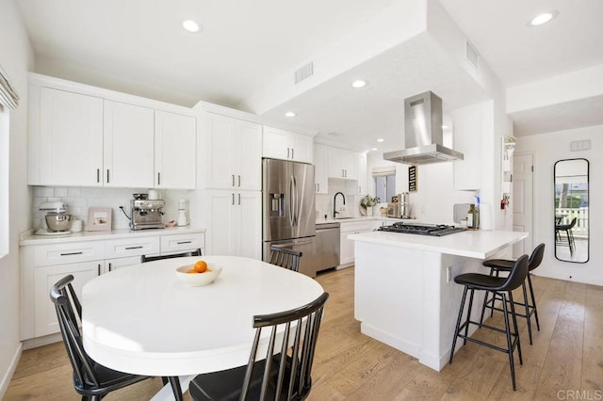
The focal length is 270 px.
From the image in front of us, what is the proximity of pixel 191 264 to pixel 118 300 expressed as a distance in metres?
0.60

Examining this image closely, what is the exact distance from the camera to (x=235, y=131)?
3.45 metres

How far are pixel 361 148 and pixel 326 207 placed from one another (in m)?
1.45

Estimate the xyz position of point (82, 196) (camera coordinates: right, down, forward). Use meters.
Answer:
(-2.36, -0.05, 2.89)

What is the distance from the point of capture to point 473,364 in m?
2.02

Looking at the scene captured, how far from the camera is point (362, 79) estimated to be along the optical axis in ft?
8.30

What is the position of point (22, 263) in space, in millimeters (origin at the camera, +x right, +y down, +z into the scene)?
(-2237, 502, 2148)

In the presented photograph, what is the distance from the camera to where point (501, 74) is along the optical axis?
3049mm

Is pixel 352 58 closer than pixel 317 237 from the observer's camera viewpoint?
Yes

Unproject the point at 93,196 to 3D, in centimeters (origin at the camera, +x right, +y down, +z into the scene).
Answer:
(-229, -5, 296)

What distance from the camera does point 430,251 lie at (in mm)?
2014

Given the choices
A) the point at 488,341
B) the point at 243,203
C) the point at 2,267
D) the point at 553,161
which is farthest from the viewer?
the point at 553,161

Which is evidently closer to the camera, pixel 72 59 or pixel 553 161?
pixel 72 59

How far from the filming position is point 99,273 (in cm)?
250

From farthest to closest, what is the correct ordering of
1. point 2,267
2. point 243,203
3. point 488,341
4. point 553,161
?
point 553,161, point 243,203, point 488,341, point 2,267

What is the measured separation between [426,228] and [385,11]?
1938 millimetres

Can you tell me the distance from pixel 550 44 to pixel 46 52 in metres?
4.76

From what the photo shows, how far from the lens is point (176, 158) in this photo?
10.4 ft

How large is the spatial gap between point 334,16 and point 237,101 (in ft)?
6.92

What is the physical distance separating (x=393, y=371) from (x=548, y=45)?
3.15m

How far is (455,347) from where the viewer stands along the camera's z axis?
2174 millimetres

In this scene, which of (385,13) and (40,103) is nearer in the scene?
(385,13)

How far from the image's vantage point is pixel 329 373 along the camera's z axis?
1918 millimetres
